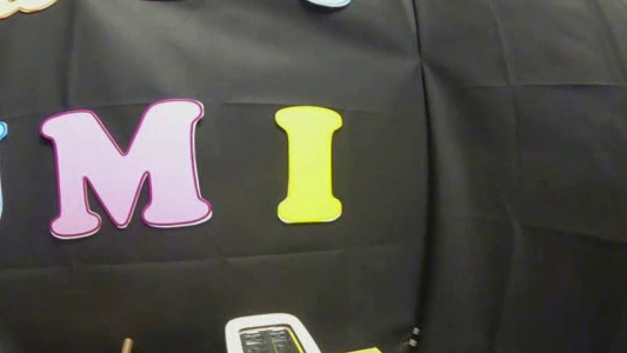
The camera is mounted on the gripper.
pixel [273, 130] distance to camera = 913 mm
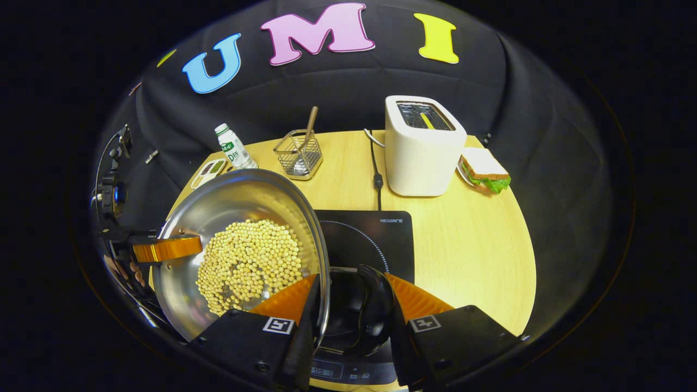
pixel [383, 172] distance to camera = 407 mm
